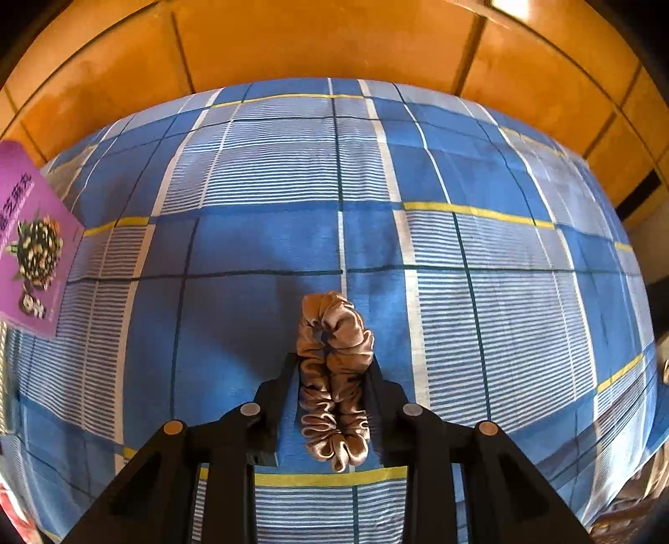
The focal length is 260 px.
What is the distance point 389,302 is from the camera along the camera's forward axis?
0.14 meters

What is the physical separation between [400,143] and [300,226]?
12.2 cm

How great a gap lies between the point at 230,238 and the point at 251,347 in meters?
0.07

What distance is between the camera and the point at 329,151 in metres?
0.18

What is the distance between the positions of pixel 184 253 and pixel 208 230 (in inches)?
0.86

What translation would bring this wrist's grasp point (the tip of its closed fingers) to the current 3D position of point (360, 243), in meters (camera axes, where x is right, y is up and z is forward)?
(0.018, 0.065, 0.021)

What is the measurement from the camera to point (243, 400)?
11.5 centimetres

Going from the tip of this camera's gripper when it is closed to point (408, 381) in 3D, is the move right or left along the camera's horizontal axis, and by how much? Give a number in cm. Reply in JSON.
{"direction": "right", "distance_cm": 4.0}

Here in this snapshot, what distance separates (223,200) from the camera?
0.16 meters

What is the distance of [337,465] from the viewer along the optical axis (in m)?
0.10

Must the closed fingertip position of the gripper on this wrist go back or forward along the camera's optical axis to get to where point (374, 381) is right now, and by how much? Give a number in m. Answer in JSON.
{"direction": "back", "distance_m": 0.034}

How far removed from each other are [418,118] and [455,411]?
0.842ft

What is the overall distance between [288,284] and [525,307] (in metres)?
0.16

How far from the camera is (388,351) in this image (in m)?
0.13

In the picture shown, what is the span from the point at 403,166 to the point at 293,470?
212mm

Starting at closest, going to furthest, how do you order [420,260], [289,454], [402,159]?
[289,454]
[420,260]
[402,159]

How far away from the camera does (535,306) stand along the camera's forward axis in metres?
0.14

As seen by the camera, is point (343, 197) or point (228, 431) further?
point (343, 197)

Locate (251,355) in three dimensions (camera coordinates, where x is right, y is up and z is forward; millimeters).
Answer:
(-39, -33, 124)

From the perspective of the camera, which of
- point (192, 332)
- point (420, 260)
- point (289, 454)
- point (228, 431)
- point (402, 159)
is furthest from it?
point (402, 159)

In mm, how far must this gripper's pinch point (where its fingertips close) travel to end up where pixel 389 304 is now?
44

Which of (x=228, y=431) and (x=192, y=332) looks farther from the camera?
(x=192, y=332)

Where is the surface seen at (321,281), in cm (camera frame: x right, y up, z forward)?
(-0.4, 0.5, 14.0)

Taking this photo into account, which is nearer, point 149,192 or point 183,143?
point 149,192

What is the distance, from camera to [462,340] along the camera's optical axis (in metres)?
0.13

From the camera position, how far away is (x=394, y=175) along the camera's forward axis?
17.2 cm

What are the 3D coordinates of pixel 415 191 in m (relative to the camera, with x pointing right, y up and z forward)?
(0.063, 0.073, 0.168)
